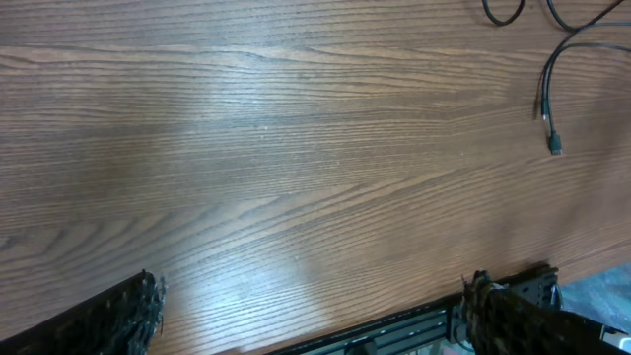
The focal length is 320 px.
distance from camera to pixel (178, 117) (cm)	31.9
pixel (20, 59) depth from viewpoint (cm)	26.7
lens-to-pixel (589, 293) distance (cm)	81.5
